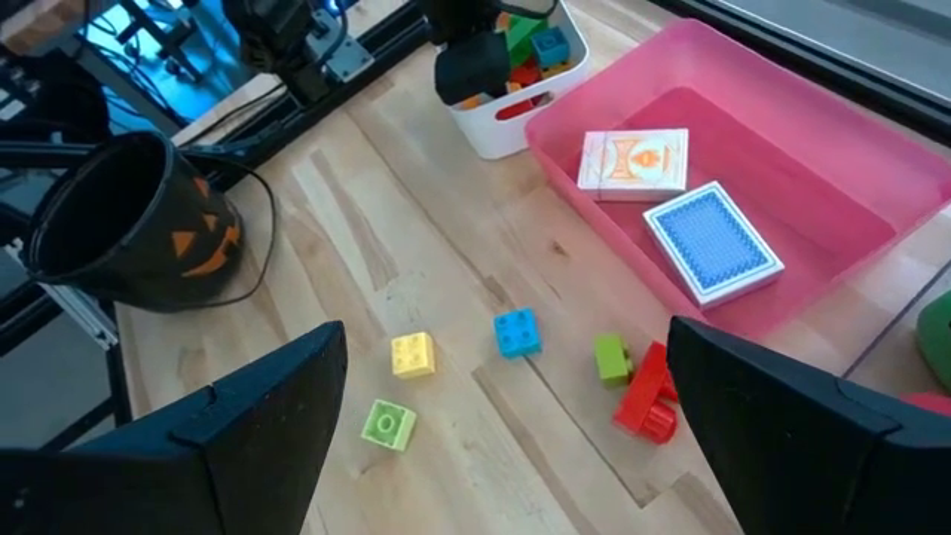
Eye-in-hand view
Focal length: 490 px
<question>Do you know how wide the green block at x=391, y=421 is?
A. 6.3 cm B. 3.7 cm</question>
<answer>B.</answer>
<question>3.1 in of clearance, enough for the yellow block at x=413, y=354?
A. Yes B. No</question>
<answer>A.</answer>
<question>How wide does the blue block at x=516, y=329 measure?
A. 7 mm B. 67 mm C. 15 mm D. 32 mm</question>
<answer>D.</answer>
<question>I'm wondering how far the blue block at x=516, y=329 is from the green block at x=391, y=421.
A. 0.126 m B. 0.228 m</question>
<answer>A.</answer>
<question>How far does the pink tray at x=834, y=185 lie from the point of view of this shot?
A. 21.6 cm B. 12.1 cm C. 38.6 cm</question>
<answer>C.</answer>
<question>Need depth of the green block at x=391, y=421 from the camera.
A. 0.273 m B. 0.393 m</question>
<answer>B.</answer>
